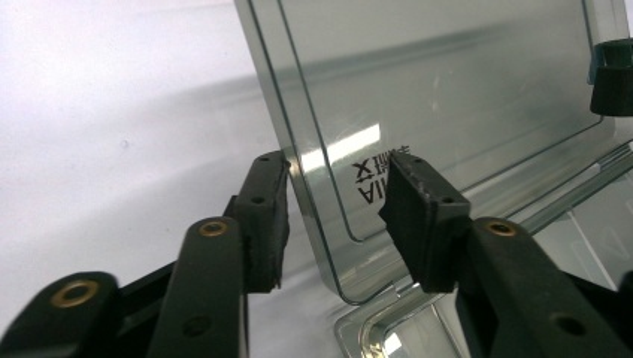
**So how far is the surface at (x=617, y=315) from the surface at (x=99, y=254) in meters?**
0.138m

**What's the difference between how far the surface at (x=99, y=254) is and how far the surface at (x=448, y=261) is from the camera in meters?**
0.031m

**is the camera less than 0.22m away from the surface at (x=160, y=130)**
yes

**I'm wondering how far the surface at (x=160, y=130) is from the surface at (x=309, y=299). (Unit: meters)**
0.090m

